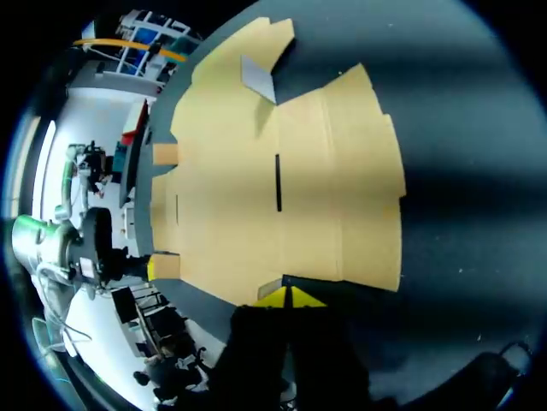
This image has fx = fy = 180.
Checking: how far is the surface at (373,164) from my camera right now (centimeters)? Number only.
9.1

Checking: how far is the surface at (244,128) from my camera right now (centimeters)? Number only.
15.0

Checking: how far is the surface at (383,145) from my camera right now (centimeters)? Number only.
8.7

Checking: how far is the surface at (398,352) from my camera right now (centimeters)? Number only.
8.0

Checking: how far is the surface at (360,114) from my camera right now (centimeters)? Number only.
9.3

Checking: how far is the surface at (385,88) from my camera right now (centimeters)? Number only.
8.2

